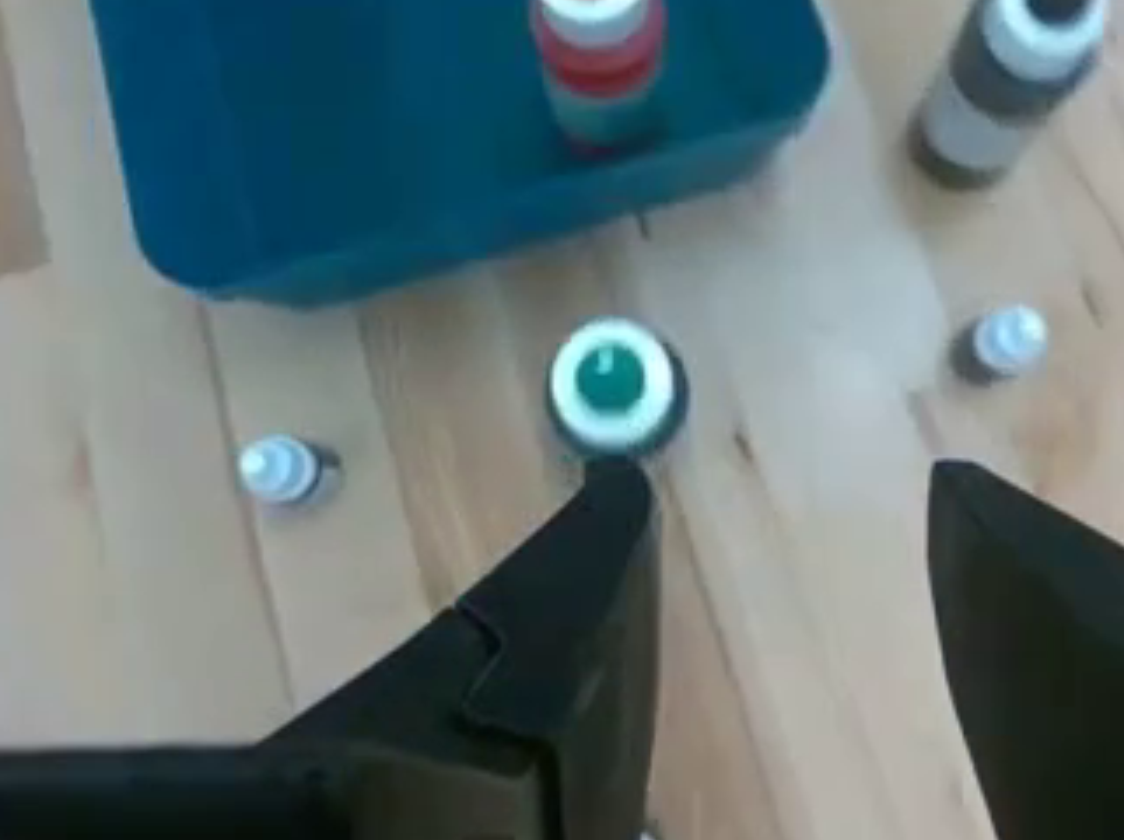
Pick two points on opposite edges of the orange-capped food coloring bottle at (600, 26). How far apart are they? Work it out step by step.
Real size ≈ 3.2 cm
Edge pixels: (533, 26), (663, 26)
Size in pixels = 663 - 533 = 130 px
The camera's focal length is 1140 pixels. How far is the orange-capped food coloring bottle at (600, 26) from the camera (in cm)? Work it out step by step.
Distance = focal length * real size / size in pixels = 1140 * 3.2 / 130 = 28.1 cm
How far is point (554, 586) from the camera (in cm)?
7.7
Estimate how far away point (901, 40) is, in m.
0.372
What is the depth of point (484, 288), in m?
0.353
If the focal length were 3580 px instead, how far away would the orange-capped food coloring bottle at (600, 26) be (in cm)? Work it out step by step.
Distance = focal length * real size / size in pixels = 3580 * 3.2 / 130 = 88.1 cm
